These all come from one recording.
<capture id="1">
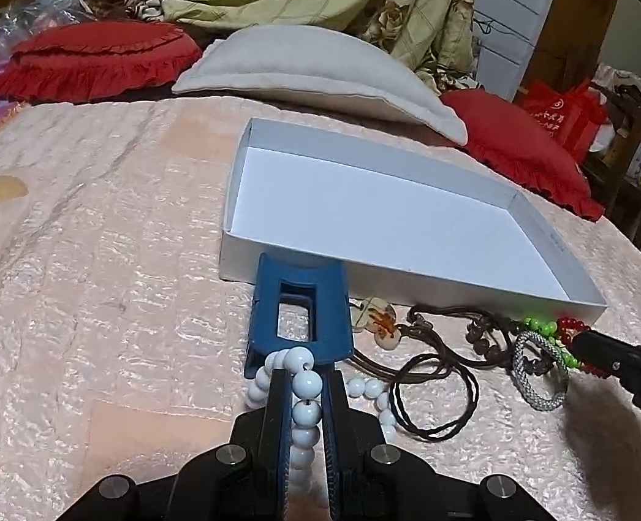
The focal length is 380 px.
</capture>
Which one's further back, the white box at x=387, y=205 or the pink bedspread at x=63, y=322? The white box.
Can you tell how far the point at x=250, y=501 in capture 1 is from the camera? 6 centimeters.
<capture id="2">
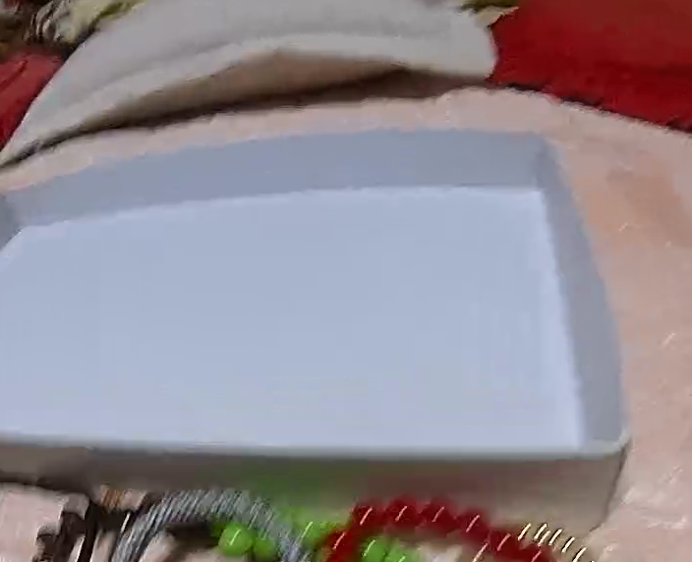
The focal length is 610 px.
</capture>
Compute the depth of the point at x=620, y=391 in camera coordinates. 15 centimeters.
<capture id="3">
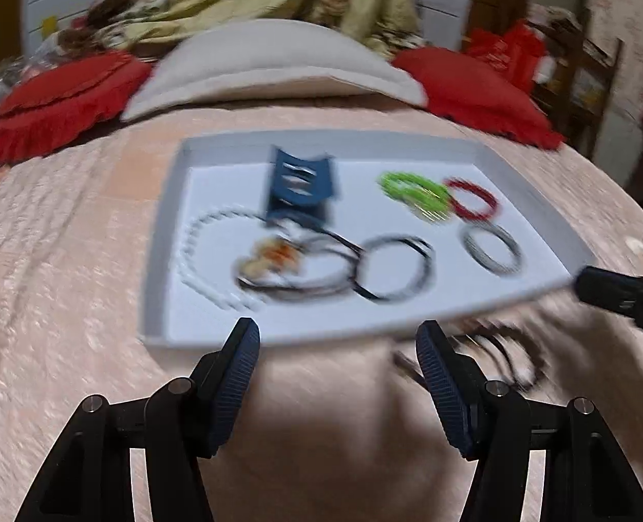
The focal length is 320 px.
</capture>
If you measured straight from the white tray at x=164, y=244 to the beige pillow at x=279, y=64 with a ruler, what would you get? 31 centimeters.
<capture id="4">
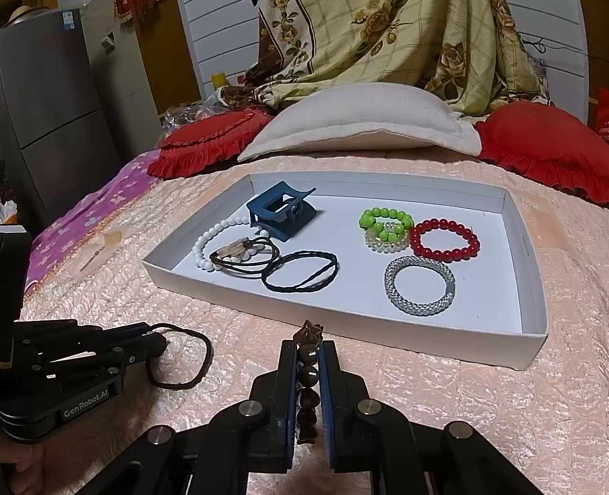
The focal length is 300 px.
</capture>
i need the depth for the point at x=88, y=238 45 centimeters.
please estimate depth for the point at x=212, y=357 19 centimeters.
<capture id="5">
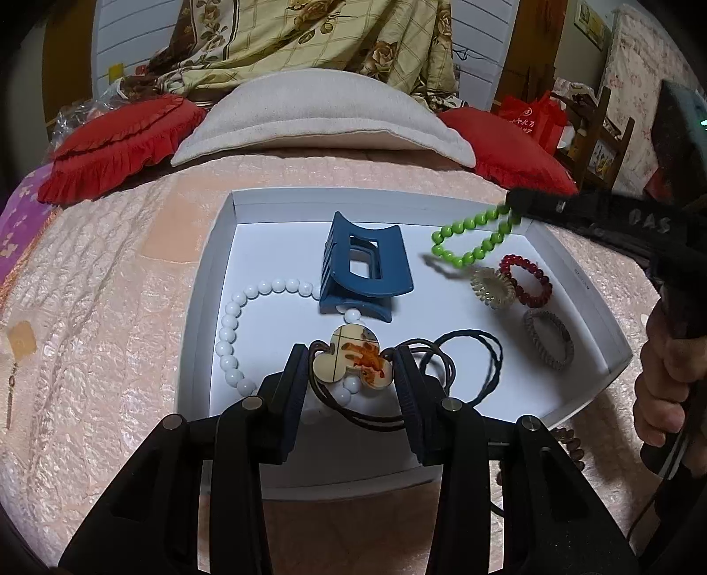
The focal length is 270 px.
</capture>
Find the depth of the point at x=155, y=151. 25 centimeters.
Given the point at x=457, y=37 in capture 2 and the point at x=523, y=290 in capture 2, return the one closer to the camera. The point at x=523, y=290 in capture 2.
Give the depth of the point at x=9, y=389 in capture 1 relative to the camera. 12 centimeters.
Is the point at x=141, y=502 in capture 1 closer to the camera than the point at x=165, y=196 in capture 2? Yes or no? Yes.
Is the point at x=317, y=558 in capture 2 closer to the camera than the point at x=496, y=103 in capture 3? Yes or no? Yes.
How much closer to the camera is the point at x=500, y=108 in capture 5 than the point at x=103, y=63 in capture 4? 32 centimeters.
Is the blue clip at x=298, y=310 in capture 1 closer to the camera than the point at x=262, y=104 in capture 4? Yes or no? Yes.
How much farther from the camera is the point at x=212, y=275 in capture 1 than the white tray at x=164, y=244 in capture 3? 3 centimeters.
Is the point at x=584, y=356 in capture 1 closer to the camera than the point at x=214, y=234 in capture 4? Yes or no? Yes.
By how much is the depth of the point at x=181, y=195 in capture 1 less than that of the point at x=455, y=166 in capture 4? 12 centimeters.
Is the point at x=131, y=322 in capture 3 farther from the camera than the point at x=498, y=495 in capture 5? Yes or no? Yes.
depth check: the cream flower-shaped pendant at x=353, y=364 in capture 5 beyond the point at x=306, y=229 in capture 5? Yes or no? No.
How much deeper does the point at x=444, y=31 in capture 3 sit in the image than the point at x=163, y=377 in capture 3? 86 centimeters.
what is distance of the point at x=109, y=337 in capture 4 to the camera 18 centimeters.
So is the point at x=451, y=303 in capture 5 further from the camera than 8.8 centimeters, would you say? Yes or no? Yes.
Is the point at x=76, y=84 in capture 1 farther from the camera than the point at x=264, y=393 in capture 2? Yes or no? Yes.
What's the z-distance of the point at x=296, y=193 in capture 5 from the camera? 21 centimeters.
